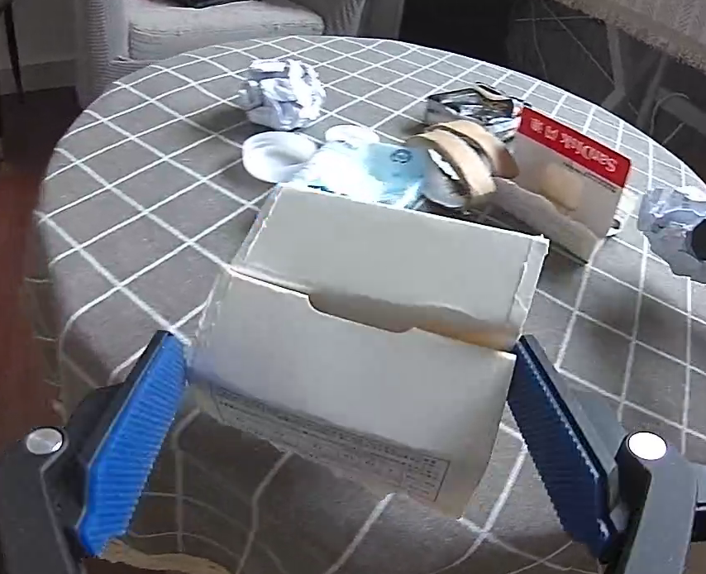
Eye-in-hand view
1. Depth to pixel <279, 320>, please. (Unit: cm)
12.1
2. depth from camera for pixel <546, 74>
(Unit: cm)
155.7
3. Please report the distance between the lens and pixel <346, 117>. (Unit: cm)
33.5
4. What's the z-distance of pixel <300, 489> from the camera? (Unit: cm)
14.6
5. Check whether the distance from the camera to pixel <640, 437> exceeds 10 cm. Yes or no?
no
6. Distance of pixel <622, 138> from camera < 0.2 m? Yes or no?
no
